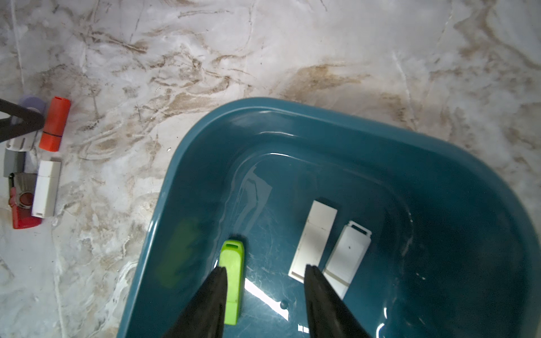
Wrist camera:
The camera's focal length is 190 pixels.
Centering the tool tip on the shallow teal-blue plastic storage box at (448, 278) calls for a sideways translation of 9.6 cm to the right.
